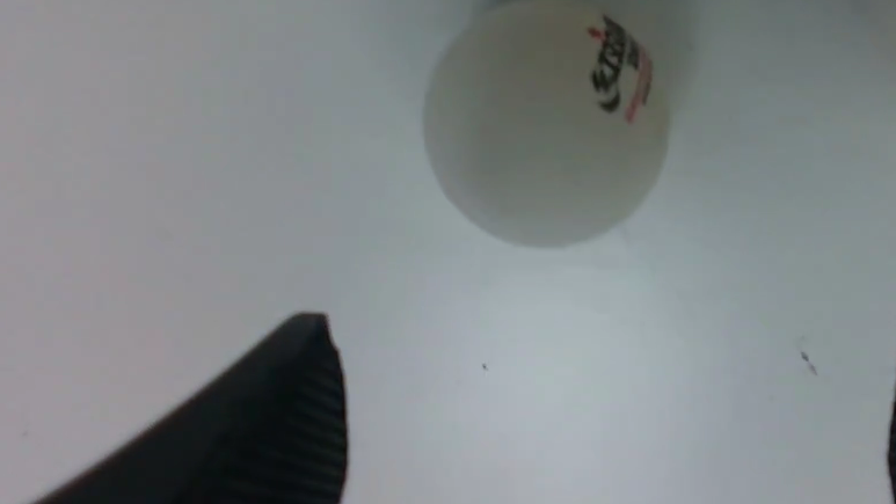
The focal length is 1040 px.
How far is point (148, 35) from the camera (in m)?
0.20
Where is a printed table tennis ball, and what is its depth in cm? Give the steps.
Pixel: (547, 114)
Endpoints: (510, 3), (578, 241)
Size in the image = √((578 − 510)² + (241 − 3)²) = 248 px
Real size ≈ 3.9 cm
Depth = focal length × real size ÷ size in the image = 1040 × 3.9 ÷ 248 = 16.4 cm
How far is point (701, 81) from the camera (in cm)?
18.8
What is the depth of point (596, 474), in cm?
20.2
